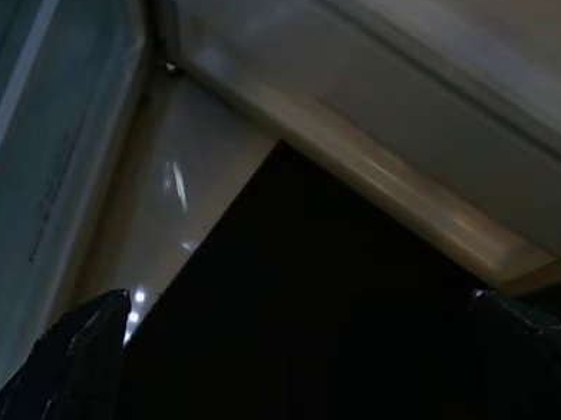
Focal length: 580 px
camera to pixel (119, 217) distance pls
Answer in centimeters. Roughly is fine. Digits only.
70
How far into the scene is pixel (191, 240), counting from the camera, in centimeters? Roughly is fine. Digits only.
71
What's the range from the camera to pixel (230, 145), in centimeters? Roughly is fine. Digits only.
75
Need to know how much deeper pixel (467, 12) is than pixel (42, 383). Answer in centimeters. Roughly is fine. Digits only.
32
When you look at this picture and think about how far things are from the camera, which would you say is nearer, pixel (139, 65) or pixel (75, 350)?
pixel (75, 350)
